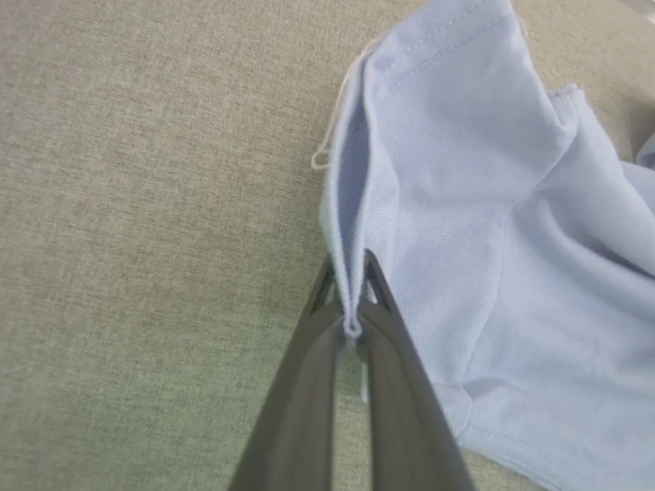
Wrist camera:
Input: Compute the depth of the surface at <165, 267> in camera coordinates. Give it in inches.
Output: 4.9 inches
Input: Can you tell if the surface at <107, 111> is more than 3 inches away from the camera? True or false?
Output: True
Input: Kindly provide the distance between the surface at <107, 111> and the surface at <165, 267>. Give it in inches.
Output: 2.5 inches
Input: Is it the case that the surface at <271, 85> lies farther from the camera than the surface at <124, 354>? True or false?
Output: True
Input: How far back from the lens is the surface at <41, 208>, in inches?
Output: 4.7 inches
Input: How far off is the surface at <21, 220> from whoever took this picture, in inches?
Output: 4.6 inches
